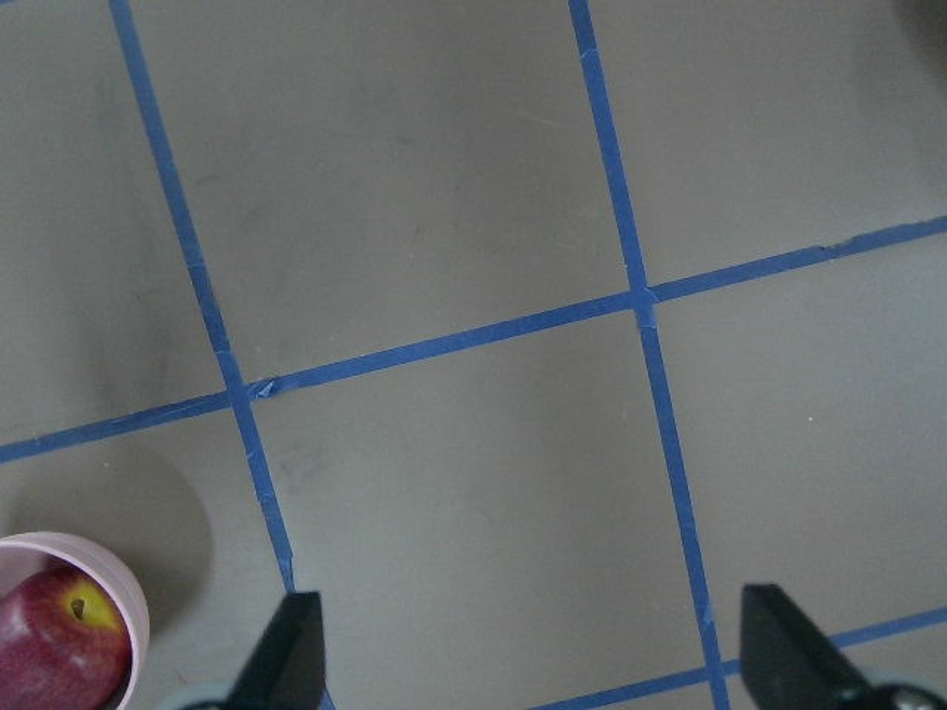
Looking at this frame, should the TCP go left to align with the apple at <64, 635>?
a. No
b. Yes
b

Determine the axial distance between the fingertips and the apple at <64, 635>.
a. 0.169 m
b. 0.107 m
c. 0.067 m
a

